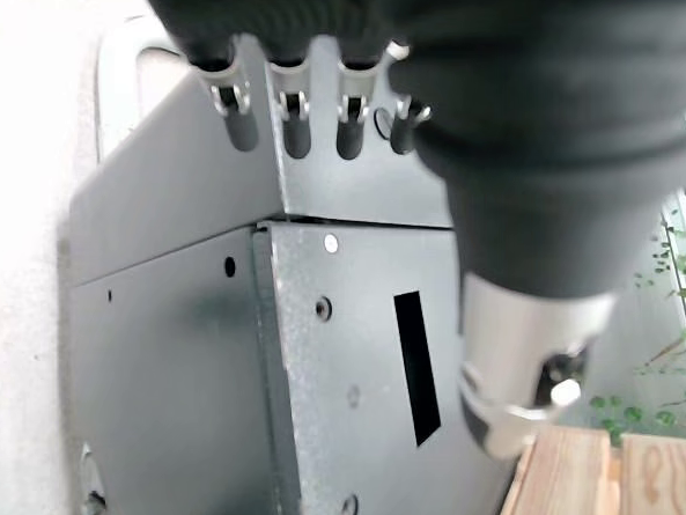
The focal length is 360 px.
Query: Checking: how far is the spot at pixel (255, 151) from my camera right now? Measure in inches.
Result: 7in.
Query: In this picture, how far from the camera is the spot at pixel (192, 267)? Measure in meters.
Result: 0.22m.
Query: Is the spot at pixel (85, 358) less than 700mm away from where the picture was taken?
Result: Yes.
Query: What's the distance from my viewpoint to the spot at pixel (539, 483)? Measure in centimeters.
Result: 31cm.
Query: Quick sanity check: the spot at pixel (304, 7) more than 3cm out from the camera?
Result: Yes.
